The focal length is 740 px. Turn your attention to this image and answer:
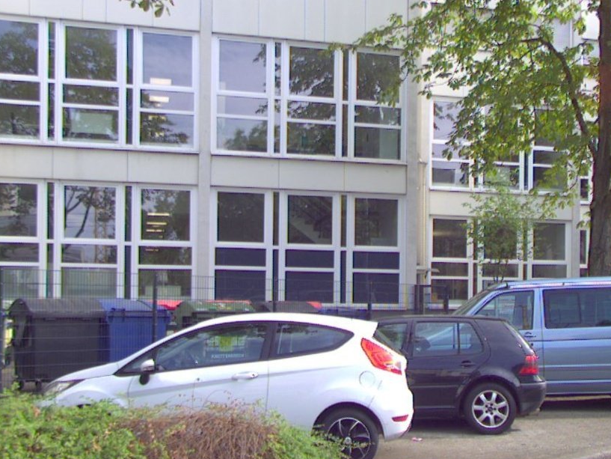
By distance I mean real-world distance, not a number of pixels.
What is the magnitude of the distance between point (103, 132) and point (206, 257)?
3843 millimetres

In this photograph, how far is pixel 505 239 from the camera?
2100cm

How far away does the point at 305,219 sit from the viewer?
70.4 ft

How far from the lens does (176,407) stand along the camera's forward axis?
6.94m

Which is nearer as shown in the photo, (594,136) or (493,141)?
(594,136)

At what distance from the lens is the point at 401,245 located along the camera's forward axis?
64.5ft

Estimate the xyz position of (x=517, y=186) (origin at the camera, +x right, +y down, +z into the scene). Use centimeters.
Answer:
(704, -137, 2488)

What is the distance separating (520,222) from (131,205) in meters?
10.6

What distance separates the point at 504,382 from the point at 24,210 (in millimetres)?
17527

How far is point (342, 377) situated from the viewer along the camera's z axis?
6881 millimetres

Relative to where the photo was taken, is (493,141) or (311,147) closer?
(493,141)

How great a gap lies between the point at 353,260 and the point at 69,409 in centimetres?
1344

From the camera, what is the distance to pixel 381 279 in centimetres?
1575

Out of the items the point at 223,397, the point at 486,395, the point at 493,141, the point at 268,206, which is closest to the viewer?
the point at 223,397

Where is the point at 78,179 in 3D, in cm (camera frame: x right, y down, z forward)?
(-545, -115, 1801)

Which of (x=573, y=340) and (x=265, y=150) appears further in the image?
(x=265, y=150)

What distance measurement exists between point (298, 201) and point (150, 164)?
6.46 m

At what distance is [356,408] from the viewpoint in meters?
6.80

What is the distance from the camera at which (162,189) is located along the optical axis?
20.0 meters

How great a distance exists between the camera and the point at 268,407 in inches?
271

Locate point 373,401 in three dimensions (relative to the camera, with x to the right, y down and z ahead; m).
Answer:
(0.64, 1.54, 6.81)

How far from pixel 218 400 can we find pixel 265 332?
4.58ft

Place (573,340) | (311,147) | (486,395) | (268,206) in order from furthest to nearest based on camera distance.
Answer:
(311,147), (268,206), (573,340), (486,395)
